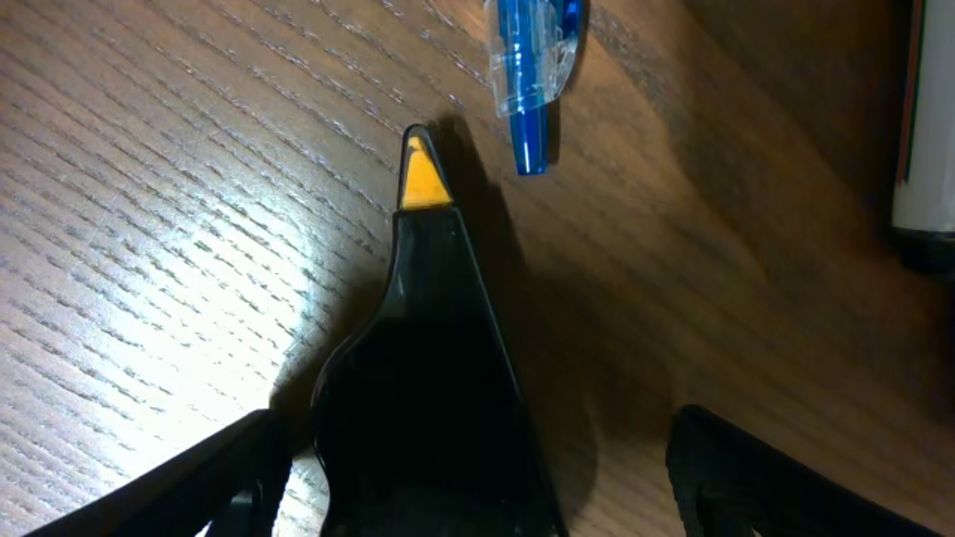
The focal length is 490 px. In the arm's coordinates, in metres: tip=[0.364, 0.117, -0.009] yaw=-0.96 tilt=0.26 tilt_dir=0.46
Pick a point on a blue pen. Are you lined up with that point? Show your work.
Blue pen: at (531, 24)
Where the gripper would land: (472, 444)
Error right in the image ≈ 0.009 m
Error up in the image ≈ 0.076 m
Image right, in the arm's axes = (cos(yaw), sin(yaw)) = (cos(-0.96), sin(-0.96)) = (0.574, -0.819)
Image up, in the arm's axes = (-sin(yaw), cos(yaw)) = (0.819, 0.574)
Move = error right * image right + error up * image up = 0.009 * (0.574, -0.819) + 0.076 * (0.819, 0.574) = (0.067, 0.036) m
New position = tip + move = (0.364, 0.117) + (0.067, 0.036) = (0.431, 0.153) m
Distance to move = sqrt(0.067^2 + 0.036^2) = 0.076 m
Lined up (within 0.02 m)? 0.076 >= 0.02, so no
